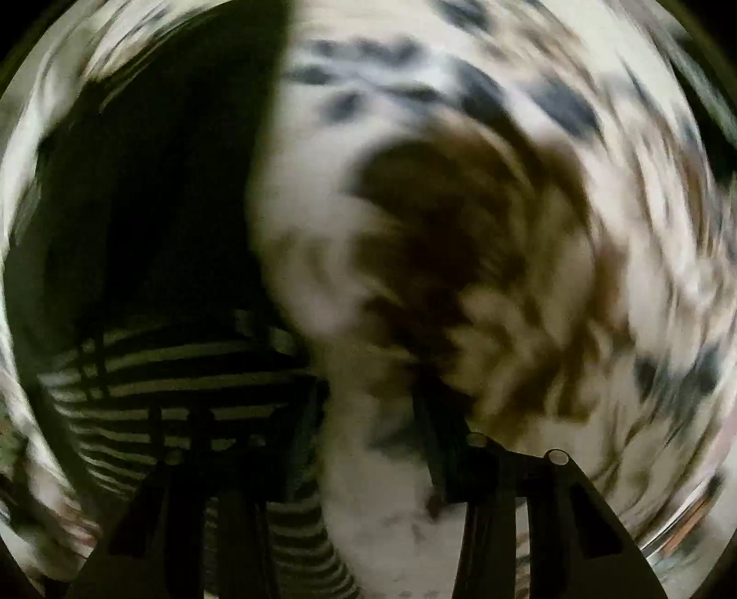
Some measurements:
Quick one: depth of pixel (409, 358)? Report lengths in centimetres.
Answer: 10.2 centimetres.
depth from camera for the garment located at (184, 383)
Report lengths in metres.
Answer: 0.105 metres.
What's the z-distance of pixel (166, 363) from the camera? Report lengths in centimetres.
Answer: 10.5 centimetres.
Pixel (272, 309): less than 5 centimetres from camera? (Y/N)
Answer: N.
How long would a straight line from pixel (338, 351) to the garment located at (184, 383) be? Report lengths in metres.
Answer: 0.072 metres.
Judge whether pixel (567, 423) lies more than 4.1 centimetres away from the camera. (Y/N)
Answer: Y.
